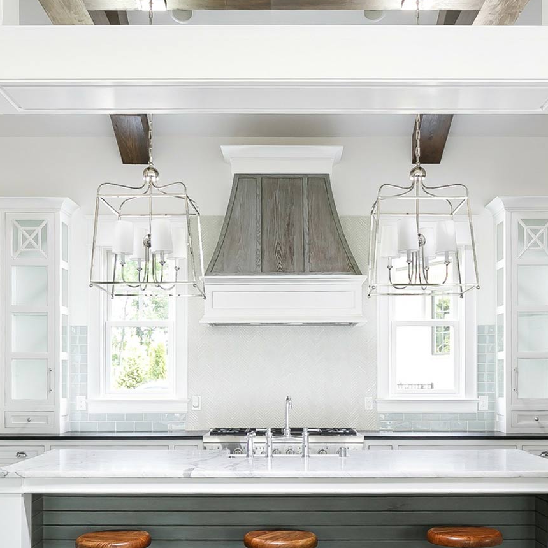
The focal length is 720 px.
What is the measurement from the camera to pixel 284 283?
5.46 metres

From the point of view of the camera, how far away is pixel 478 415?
19.5 ft

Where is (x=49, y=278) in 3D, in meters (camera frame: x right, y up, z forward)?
(-1.76, -0.04, 5.65)

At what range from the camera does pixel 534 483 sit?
345 cm

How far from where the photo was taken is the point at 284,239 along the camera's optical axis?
18.3ft

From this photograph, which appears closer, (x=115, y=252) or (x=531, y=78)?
(x=531, y=78)

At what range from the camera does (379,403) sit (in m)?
5.98

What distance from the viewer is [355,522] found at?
3.73 metres

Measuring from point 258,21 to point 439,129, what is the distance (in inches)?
160

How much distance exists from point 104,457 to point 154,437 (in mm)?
1622

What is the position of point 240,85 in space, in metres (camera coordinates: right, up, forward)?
(-0.09, 0.52, 2.00)

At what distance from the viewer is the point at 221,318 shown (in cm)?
546

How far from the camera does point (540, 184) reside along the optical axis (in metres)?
6.14

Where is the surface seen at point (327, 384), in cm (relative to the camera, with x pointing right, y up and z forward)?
(45, -93, 599)

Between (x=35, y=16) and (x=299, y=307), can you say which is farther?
(x=299, y=307)

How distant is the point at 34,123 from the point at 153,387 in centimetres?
240

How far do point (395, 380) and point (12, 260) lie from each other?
3.27 m

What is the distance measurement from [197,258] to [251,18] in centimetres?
420

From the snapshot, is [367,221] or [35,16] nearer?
[35,16]

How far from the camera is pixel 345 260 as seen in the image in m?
5.51

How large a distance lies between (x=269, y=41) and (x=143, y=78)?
358 mm

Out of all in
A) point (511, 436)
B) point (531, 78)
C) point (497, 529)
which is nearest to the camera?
point (531, 78)

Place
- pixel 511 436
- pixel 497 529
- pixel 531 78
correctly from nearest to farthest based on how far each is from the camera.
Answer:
pixel 531 78
pixel 497 529
pixel 511 436
